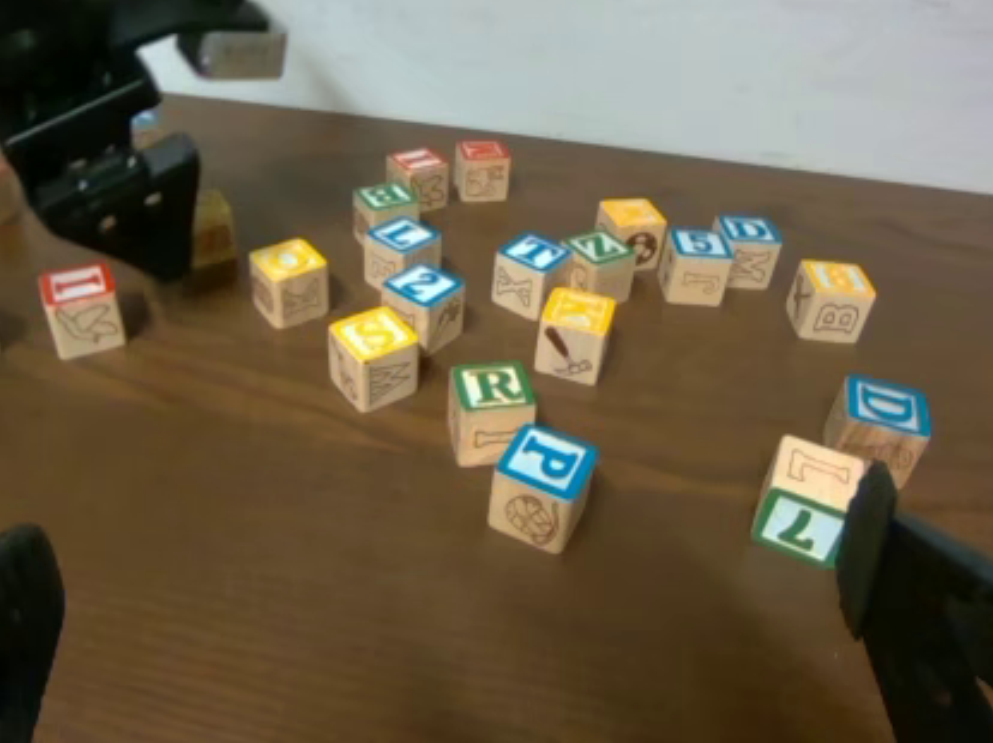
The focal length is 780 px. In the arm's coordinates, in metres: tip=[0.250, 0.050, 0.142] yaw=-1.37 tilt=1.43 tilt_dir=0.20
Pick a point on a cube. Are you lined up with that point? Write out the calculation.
Cube: pixel (543, 468)
Spot straight below the gripper: below the image
Gap right in the image ≈ 0.039 m
Gap up in the image ≈ 0.143 m
Image right, in the arm's axes = (cos(yaw), sin(yaw)) = (cos(-1.37), sin(-1.37)) = (0.199, -0.980)
Image up, in the arm's axes = (-sin(yaw), cos(yaw)) = (0.980, 0.199)
Move = gap right × image right + gap up × image up = 0.039 × (0.199, -0.980) + 0.143 × (0.980, 0.199) = (0.148, -0.010) m
Target = tip + move = (0.250, 0.050) + (0.148, -0.010) = (0.398, 0.040) m
Length of the move = √(0.148² + (-0.010)²) = 0.148 m
Lined up (within 0.02 m)? 0.148 ≥ 0.02, so no
